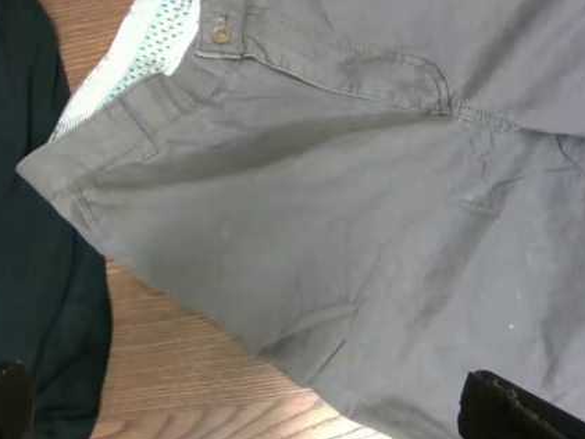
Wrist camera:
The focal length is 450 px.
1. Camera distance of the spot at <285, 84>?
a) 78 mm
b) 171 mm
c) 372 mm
c
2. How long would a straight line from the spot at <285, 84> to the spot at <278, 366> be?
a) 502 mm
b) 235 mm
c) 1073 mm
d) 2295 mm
b
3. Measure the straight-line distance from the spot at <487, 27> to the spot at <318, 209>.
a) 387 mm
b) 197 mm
b
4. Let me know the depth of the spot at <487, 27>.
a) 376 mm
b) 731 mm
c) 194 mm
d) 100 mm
a
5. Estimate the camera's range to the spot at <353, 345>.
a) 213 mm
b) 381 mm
b
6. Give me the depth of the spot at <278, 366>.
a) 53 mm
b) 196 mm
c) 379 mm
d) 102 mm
c
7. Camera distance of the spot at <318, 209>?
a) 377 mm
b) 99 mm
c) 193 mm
a
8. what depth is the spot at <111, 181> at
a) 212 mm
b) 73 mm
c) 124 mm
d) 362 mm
d
